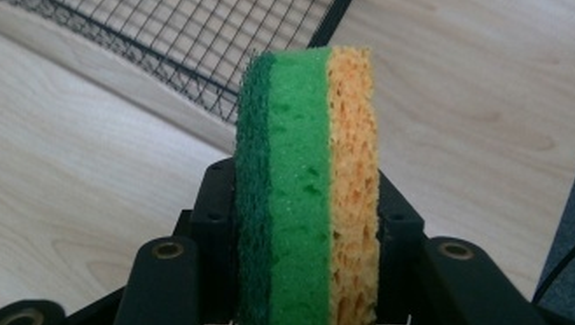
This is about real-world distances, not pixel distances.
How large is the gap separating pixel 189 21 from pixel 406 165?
18.9cm

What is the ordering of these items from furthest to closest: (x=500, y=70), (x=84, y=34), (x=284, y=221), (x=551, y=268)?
(x=551, y=268), (x=500, y=70), (x=84, y=34), (x=284, y=221)

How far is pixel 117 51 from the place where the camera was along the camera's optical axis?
0.886ft

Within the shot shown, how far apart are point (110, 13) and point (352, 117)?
27.1 centimetres

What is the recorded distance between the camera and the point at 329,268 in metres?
0.07

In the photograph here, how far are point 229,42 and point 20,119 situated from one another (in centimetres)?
16.0

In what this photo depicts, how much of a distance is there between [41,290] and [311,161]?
0.25 metres

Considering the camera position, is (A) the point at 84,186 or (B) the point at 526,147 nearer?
(A) the point at 84,186

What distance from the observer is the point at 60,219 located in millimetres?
245

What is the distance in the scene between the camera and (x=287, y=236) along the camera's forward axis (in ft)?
0.22

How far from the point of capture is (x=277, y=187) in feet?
0.22

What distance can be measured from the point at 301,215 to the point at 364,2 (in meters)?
0.27

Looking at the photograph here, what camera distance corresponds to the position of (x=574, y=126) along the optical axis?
0.942ft

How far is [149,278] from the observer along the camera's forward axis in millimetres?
62

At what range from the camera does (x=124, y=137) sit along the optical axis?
0.849ft

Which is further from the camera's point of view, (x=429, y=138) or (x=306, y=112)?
(x=429, y=138)

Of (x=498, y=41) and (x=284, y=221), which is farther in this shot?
(x=498, y=41)

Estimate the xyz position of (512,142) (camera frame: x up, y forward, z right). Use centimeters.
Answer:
(1.4, 28.0, 15.8)

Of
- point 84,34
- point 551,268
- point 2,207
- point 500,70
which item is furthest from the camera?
point 551,268

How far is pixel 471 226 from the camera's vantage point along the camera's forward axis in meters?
0.27

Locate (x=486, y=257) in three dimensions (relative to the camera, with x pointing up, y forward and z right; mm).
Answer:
(-18, 73, 37)

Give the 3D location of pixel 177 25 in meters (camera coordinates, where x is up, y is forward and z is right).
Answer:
(0.102, 0.278, -0.082)

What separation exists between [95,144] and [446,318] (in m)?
0.25
